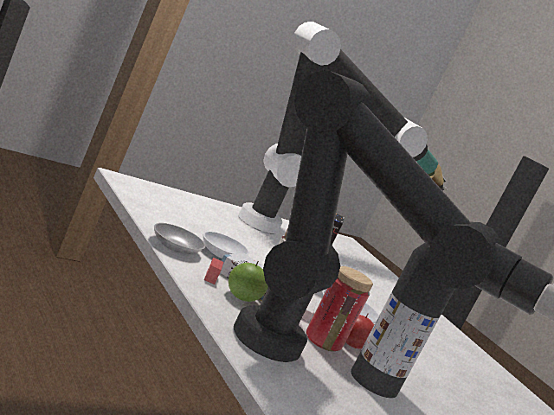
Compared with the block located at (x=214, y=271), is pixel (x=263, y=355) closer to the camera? yes
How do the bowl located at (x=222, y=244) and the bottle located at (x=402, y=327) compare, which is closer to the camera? The bottle is in front.
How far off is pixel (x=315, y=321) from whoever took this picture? Roughly 1.28 m.
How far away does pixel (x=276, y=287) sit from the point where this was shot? It's about 1.14 m away.
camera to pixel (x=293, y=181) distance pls I'd estimate 1.77 m.
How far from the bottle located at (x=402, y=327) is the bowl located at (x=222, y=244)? Somewhere around 0.50 m.
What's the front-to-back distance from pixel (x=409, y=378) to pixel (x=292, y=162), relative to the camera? Around 0.42 m, I think.
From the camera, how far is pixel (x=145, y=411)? That's 2.05 m.
